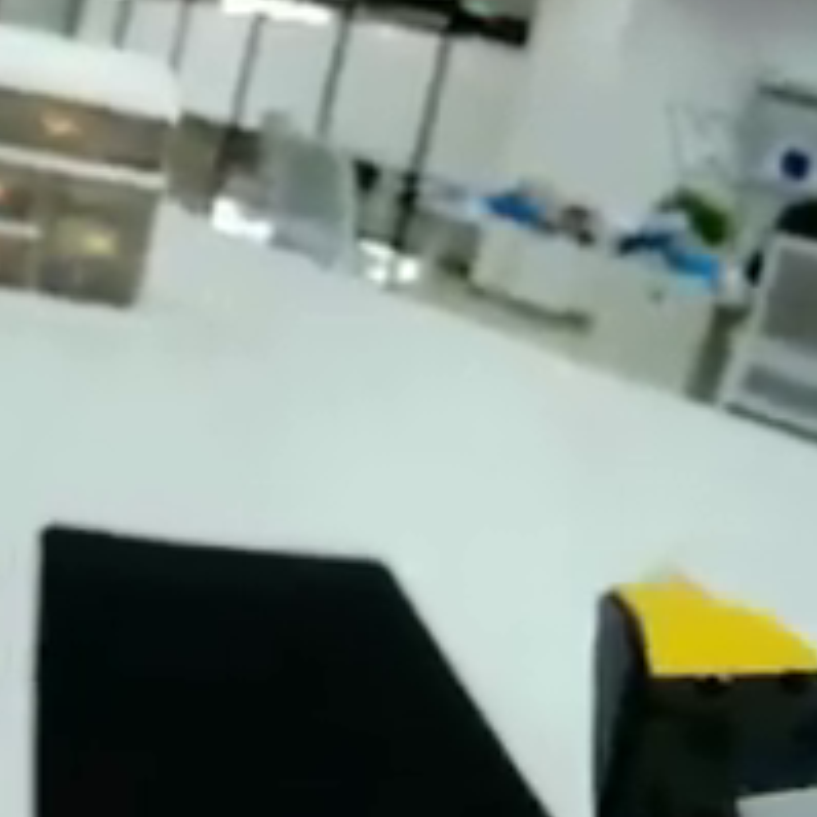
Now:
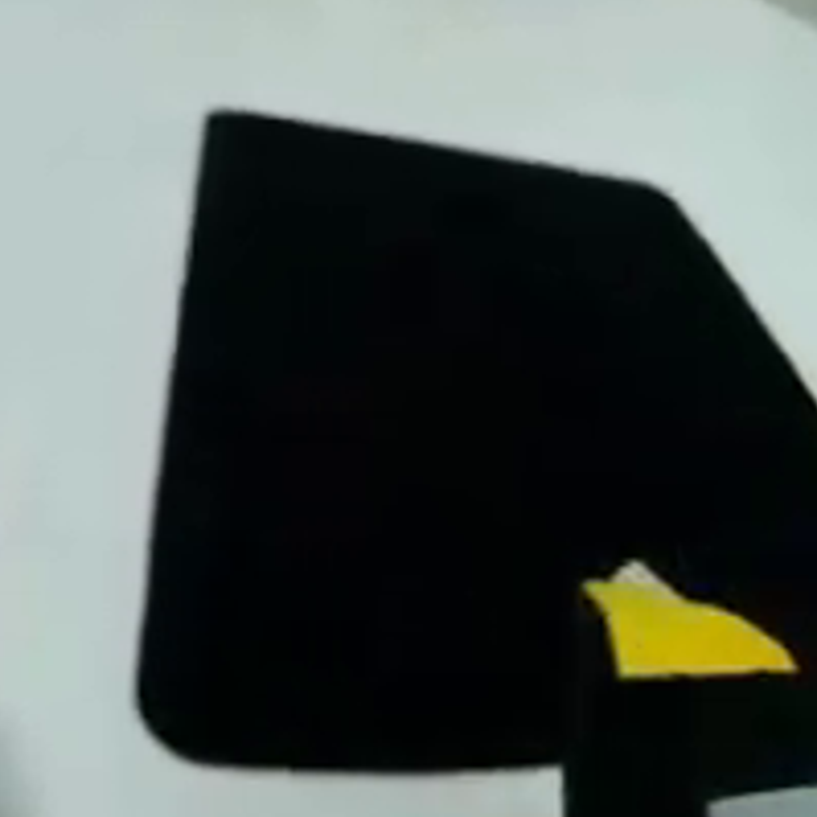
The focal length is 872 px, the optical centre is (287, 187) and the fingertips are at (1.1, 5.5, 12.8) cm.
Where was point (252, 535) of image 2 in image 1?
[92, 796]
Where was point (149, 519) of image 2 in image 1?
[31, 789]
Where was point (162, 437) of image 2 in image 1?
[32, 753]
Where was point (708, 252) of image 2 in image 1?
[414, 617]
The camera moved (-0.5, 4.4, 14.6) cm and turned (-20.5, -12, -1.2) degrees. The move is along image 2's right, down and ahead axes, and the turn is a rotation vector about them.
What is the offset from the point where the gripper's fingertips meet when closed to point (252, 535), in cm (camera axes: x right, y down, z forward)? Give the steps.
In image 1: (92, 796)
Lens distortion: too large to triangulate
Estimated depth ≈ 16.7 cm
Right of the camera ≈ -0.7 cm
Down from the camera ≈ 7.1 cm
From the fingertips = (right, down, depth) - fingertips = (-0.7, 7.1, 16.7) - (1.1, 5.5, 12.8) = (-1.8, 1.6, 3.9) cm
If I closed now, would that point be between the fingertips? no
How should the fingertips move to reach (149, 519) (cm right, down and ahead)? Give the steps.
In image 1: (31, 789)
Lens distortion: too large to triangulate
Estimated depth ≈ 16.7 cm
Right of the camera ≈ -2.8 cm
Down from the camera ≈ 6.8 cm
From the fingertips = (right, down, depth) - fingertips = (-2.8, 6.8, 16.7) - (1.1, 5.5, 12.8) = (-3.9, 1.3, 3.9) cm
If I closed now, would that point be between the fingertips? no
